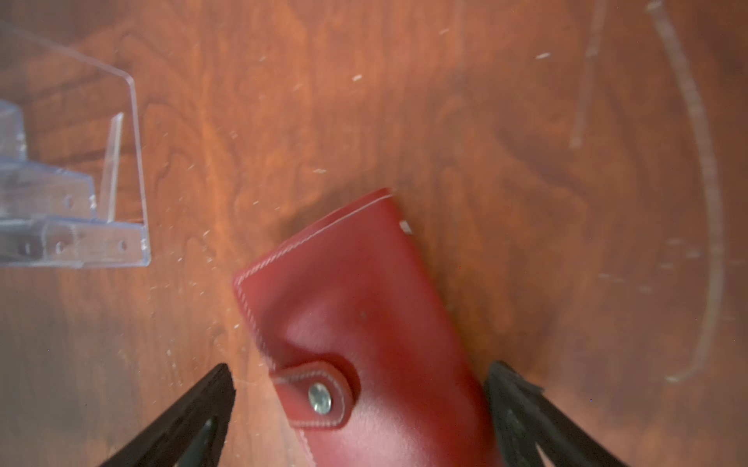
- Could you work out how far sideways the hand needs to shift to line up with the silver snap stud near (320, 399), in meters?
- Left: 0.012 m.
